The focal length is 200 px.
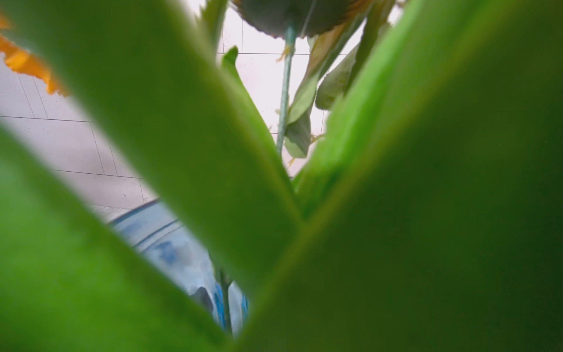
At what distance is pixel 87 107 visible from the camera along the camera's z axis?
0.052 metres

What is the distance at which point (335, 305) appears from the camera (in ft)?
0.201

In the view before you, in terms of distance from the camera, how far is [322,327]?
6.2 cm
